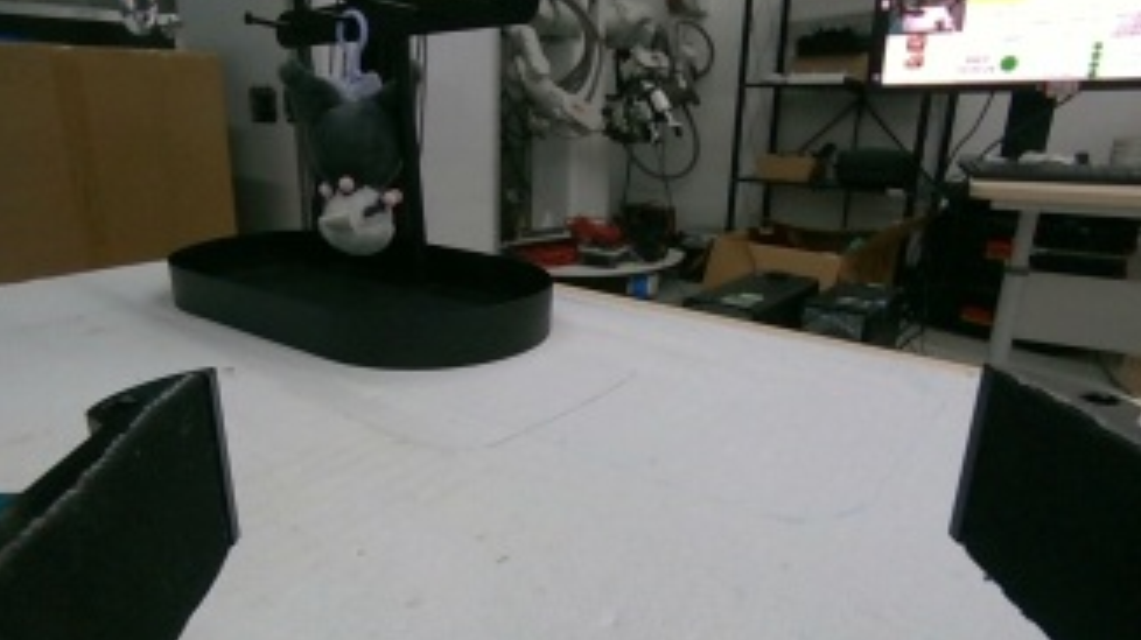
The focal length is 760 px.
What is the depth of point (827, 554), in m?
0.237
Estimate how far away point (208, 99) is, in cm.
196.5
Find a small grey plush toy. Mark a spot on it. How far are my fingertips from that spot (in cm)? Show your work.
Where the fingertips would meet: at (570, 424), depth ~ 11.2 cm
Small grey plush toy: at (348, 120), depth ~ 48.9 cm
Ahead = object depth - fingertip depth = 48.9 - 11.2 = 37.7 cm
Right of the fingertips ~ -11.3 cm
Down from the fingertips ~ -16.9 cm
Total distance = sqrt(ahead**2 + right**2 + down**2) = sqrt(37.7**2 + (-11.3)**2 + (-16.9)**2) = 42.8 cm
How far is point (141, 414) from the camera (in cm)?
7.5
